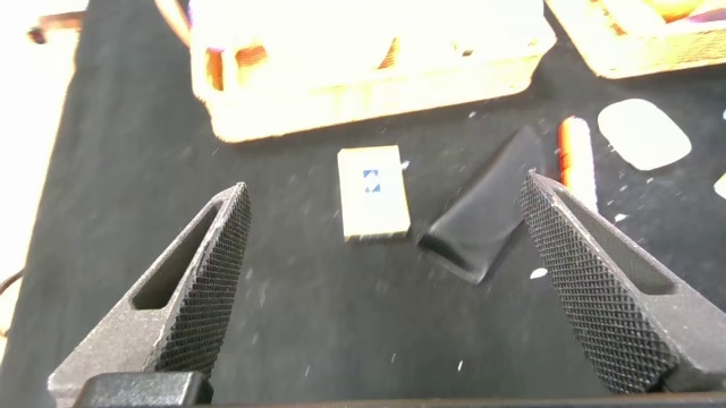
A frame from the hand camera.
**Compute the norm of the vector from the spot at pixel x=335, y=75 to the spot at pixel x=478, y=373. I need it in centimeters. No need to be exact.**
around 31 centimeters

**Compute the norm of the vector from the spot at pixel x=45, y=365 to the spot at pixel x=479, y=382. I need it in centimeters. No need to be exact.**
around 36 centimeters

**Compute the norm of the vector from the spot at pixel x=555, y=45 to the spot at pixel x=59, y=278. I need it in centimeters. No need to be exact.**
around 64 centimeters

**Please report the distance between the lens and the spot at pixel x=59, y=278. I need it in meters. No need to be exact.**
around 0.34 meters

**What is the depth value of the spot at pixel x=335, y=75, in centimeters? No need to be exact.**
around 38 centimeters

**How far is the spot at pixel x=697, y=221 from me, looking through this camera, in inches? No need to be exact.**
around 15 inches

